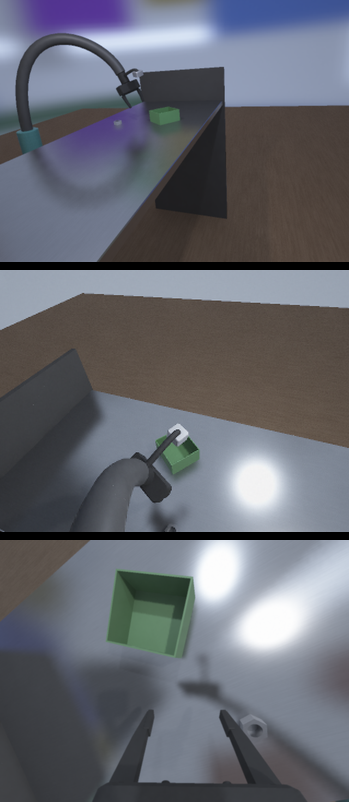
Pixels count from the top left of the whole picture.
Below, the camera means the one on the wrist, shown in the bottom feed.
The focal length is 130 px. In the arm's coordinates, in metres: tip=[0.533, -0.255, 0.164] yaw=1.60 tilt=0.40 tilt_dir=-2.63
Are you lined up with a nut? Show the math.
Nut: pixel (256, 732)
Spot straight below the gripper: (191, 693)
Error right in the image ≈ 0.100 m
Error up in the image ≈ -0.055 m
Image right, in the arm's axes = (cos(yaw), sin(yaw)) = (cos(1.60), sin(1.60)) = (-0.029, 1.000)
Image up, in the arm's axes = (-sin(yaw), cos(yaw)) = (-1.000, -0.029)
Move = error right · image right + error up · image up = 0.100 · (-0.029, 1.000) + (-0.055) · (-1.000, -0.029) = (0.052, 0.102) m
New position = tip + move = (0.533, -0.255) + (0.052, 0.102) = (0.585, -0.153) m
Distance to move = √(0.052² + 0.102²) = 0.114 m
Lined up (within 0.02 m)? 0.114 ≥ 0.02, so no
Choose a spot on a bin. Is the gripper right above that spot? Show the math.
Bin: pixel (151, 612)
Spot straight below the gripper: (191, 693)
Error right in the image ≈ -0.071 m
Error up in the image ≈ 0.144 m
Image right, in the arm's axes = (cos(yaw), sin(yaw)) = (cos(1.60), sin(1.60)) = (-0.029, 1.000)
Image up, in the arm's axes = (-sin(yaw), cos(yaw)) = (-1.000, -0.029)
Move = error right · image right + error up · image up = -0.071 · (-0.029, 1.000) + 0.144 · (-1.000, -0.029) = (-0.142, -0.075) m
New position = tip + move = (0.533, -0.255) + (-0.142, -0.075) = (0.391, -0.330) m
Distance to move = √((-0.142)² + (-0.075)²) = 0.161 m
Lined up (within 0.02 m)? 0.161 ≥ 0.02, so no
